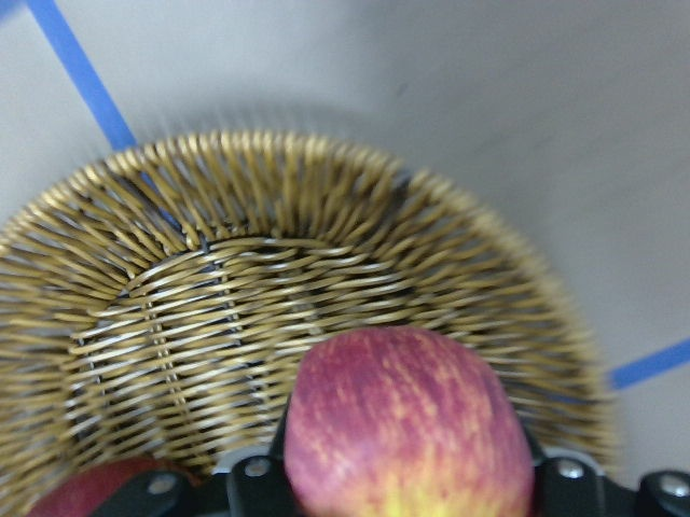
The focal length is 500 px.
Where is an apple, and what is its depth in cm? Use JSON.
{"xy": [403, 425], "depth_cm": 10.0}
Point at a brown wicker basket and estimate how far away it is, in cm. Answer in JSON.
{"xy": [174, 277], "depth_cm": 20.5}
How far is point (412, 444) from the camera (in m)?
0.10
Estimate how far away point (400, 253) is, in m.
0.20
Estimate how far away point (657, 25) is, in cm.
19.3
